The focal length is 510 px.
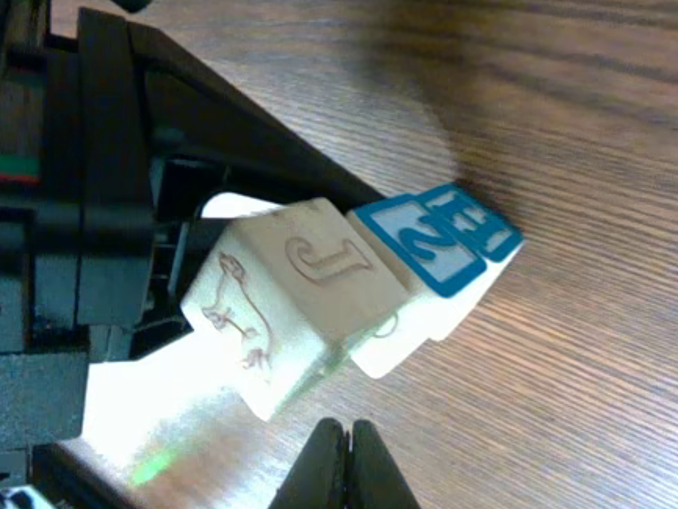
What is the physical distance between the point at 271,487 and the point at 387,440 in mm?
87

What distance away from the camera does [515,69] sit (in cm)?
14.2

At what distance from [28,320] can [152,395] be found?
25.1 centimetres

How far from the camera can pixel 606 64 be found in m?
0.130

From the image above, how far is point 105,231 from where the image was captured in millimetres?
66

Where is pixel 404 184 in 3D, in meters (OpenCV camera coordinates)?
(0.022, -0.024, 0.171)

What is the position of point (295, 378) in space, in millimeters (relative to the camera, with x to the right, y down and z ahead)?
(-8, 22, 89)

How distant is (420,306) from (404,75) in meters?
0.085

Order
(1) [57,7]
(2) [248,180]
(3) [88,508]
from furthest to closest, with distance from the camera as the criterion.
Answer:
1. (3) [88,508]
2. (1) [57,7]
3. (2) [248,180]

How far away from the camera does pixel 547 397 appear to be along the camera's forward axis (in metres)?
0.165

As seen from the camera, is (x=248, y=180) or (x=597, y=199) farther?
(x=597, y=199)

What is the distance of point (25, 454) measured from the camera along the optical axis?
0.086 meters

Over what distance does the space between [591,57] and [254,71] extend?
115mm

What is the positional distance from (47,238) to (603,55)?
134mm

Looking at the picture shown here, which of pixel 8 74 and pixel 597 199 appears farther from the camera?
pixel 597 199

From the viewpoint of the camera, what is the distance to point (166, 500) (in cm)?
32.4

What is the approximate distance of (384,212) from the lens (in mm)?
122

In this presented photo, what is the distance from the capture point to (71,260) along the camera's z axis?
2.55 inches

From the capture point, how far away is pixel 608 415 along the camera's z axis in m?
0.156

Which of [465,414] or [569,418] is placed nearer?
[569,418]

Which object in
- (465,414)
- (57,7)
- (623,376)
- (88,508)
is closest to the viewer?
(623,376)

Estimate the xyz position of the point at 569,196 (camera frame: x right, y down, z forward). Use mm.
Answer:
(66, -17, 144)

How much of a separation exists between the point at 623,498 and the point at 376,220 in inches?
5.02
